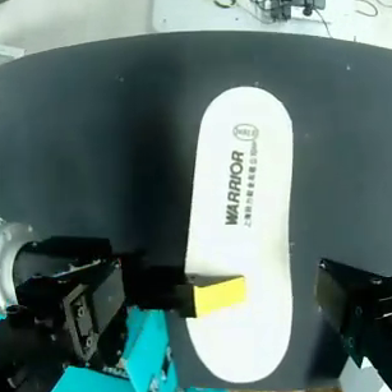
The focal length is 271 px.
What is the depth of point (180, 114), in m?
0.336
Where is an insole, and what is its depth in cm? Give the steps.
Pixel: (243, 202)
Endpoints: (188, 235), (288, 235)
Size in the image = 288 - 188 = 100 px
Real size ≈ 7.1 cm
Distance = focal length * real size / size in the image = 271 * 7.1 / 100 = 19.2 cm
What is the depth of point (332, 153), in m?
0.330
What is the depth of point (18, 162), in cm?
37.7
